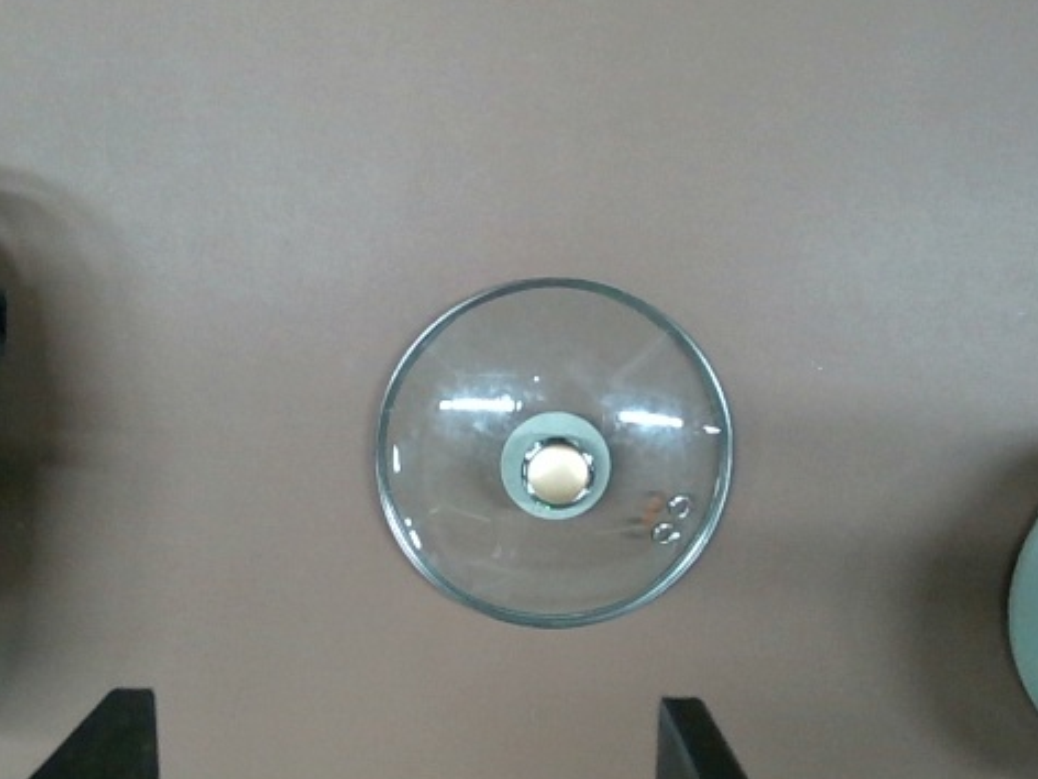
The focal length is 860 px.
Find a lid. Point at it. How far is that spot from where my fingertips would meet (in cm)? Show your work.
Where the fingertips would meet: at (408, 743), depth ≈ 16.4 cm
Lid: at (555, 445), depth ≈ 52.5 cm
Ahead = object depth − fingertip depth = 52.5 − 16.4 = 36.1 cm
Right of the fingertips ≈ 6.8 cm
Down from the fingertips ≈ -4.7 cm
Straight-line distance = √(ahead² + right² + down²) = √(36.1² + 6.8² + (-4.7)²) = 37.0 cm
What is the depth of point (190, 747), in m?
0.627
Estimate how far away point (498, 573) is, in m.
0.597
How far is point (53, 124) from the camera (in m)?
0.571
